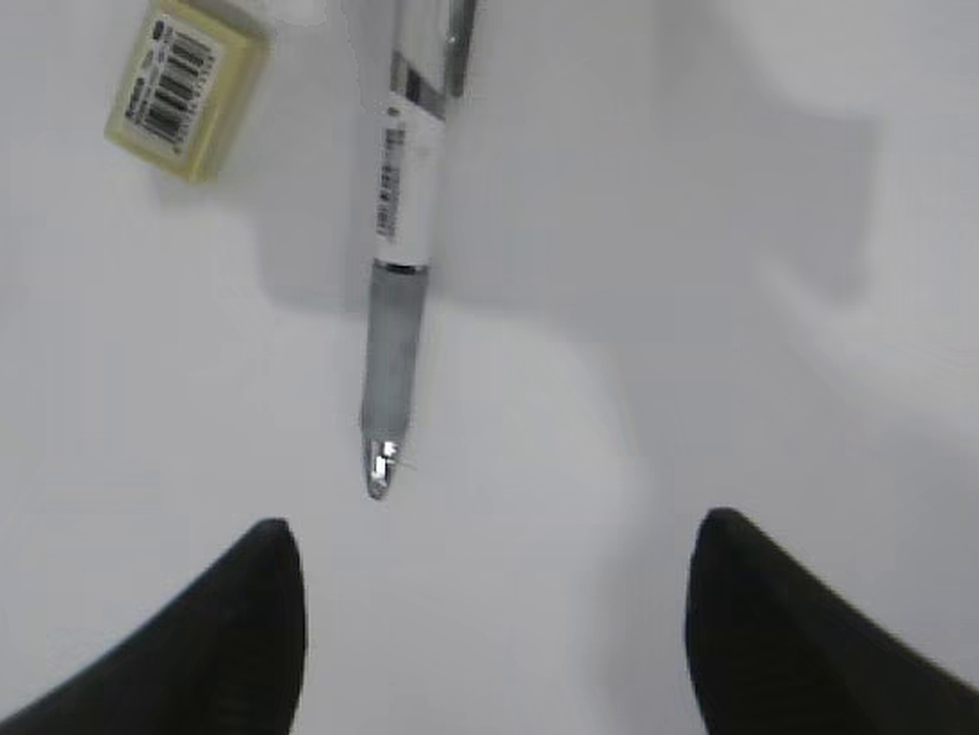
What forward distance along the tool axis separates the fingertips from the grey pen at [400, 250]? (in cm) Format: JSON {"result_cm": 7.5}
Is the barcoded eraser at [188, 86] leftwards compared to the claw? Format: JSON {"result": true}
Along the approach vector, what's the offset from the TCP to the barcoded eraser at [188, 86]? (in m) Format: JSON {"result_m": 0.082}
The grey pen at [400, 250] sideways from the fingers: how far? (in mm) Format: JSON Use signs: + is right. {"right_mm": -18}
